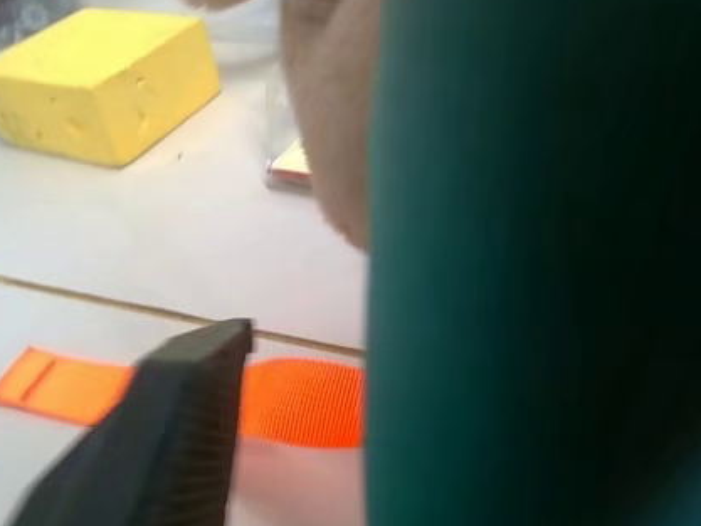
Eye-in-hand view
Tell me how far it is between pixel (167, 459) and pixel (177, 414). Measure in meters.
0.006 m

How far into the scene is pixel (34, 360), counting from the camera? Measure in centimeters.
23.9 cm

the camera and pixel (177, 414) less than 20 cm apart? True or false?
true

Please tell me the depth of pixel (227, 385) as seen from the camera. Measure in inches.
3.3 in

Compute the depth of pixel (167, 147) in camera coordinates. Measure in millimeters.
359 mm

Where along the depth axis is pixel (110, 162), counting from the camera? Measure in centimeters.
34.8 cm

